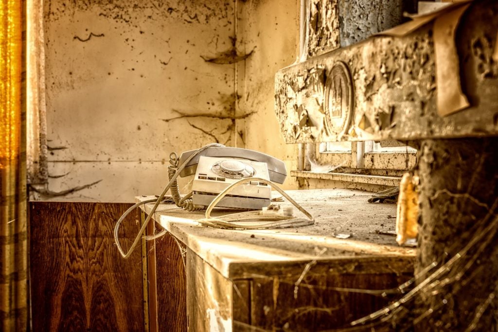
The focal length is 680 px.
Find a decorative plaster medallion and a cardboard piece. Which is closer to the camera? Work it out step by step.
Decorative plaster medallion: pixel (338, 100), depth: about 124.5 cm
Cardboard piece: pixel (449, 64), depth: about 102.8 cm
Depths: 102.8 < 124.5
Closer to the camera: cardboard piece
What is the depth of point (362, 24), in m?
1.33
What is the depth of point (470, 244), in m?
1.09
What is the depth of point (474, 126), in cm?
101.3
